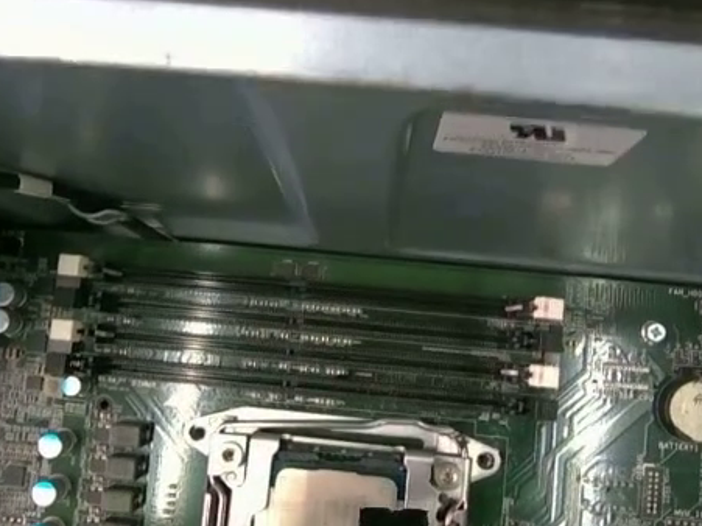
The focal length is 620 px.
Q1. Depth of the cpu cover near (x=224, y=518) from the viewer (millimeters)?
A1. 190 mm

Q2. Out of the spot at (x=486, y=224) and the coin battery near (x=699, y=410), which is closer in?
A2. the spot at (x=486, y=224)

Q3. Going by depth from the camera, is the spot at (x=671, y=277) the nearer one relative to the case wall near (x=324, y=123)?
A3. nope

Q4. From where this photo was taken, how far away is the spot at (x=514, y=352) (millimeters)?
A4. 196 mm

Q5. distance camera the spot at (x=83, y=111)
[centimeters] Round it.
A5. 11 cm

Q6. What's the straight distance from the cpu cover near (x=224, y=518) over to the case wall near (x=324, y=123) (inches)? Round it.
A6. 6 in

